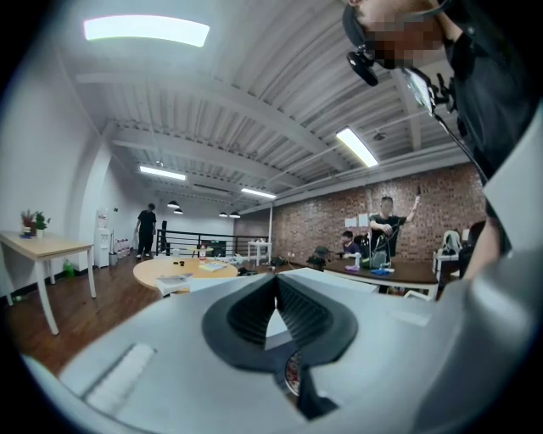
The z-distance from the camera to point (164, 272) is 0.8 m.
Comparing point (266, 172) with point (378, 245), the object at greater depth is point (266, 172).
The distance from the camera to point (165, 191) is 3.9 m.
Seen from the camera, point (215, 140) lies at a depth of 2.2 m.
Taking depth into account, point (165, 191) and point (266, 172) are 4.0 m apart.
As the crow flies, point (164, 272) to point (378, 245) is 2.0 m.
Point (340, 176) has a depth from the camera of 2.8 m.
